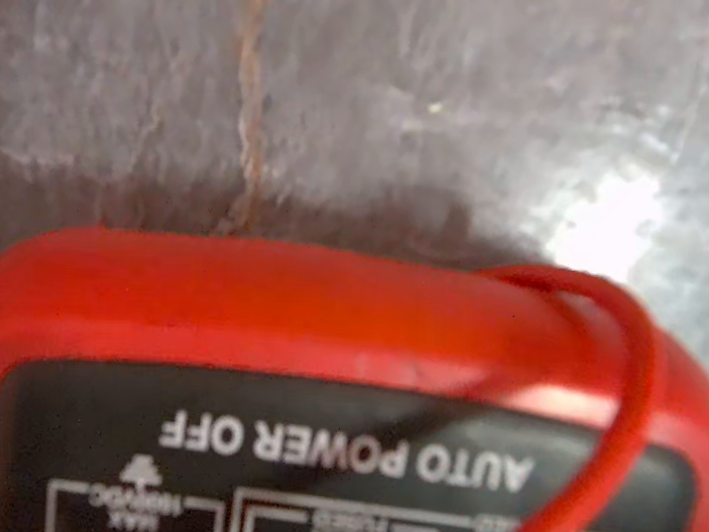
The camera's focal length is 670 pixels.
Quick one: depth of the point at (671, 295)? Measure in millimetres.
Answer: 101 mm
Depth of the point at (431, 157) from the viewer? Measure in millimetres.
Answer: 93 mm
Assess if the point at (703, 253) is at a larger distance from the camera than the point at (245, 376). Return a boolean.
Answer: true
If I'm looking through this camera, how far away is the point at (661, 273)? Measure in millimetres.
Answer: 100 mm
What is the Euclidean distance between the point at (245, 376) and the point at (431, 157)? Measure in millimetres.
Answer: 43 mm
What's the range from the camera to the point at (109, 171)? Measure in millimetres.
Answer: 89 mm
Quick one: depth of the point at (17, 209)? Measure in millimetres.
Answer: 88 mm
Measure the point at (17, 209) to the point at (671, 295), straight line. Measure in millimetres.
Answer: 93 mm
